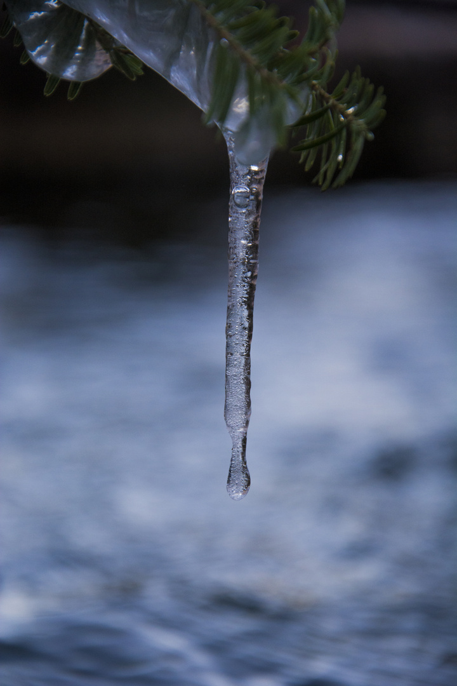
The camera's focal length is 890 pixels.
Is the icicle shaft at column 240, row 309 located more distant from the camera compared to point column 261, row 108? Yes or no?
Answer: Yes
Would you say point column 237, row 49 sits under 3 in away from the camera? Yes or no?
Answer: No
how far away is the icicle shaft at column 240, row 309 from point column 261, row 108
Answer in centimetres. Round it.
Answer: approx 8 cm
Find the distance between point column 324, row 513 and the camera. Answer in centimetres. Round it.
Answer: Approximately 36 cm.
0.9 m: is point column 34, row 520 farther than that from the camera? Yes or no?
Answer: No
